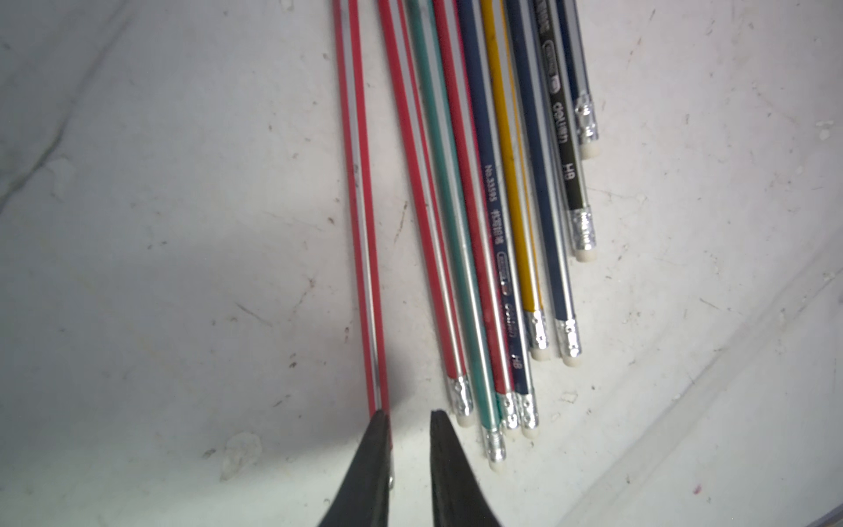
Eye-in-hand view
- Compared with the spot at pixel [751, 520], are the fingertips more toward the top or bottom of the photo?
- Top
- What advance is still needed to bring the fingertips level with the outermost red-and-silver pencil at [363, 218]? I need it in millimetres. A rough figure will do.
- 31 mm
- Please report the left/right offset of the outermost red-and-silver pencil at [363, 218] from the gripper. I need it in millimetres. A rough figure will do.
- Left: 17 mm
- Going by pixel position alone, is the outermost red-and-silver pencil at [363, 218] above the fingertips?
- Yes
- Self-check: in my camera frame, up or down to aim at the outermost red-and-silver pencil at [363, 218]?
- Up
